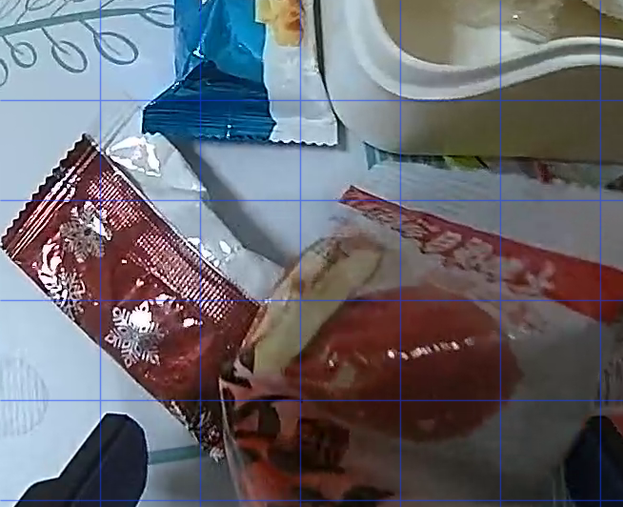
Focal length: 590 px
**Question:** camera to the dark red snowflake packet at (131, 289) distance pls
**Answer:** That's 14.2 cm.

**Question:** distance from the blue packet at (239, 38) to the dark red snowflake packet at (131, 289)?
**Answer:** Estimated: 6.9 cm.

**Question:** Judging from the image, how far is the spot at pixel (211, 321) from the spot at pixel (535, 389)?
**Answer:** Just about 7.9 cm.

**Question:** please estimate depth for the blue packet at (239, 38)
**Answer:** Its depth is about 14.4 cm.

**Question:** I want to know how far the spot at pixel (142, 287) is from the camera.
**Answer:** Looks like 14.2 cm.

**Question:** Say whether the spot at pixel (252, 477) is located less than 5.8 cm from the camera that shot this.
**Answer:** No

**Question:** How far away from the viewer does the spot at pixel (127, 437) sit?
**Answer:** That's 10.5 cm.

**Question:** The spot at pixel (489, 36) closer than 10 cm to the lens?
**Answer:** No

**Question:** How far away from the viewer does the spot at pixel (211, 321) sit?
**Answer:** Close to 14.0 cm.

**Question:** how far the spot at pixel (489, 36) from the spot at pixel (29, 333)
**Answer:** I'd say 16.6 cm.

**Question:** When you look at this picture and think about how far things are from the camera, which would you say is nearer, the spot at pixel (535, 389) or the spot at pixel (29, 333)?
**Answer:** The spot at pixel (535, 389) is closer to the camera.

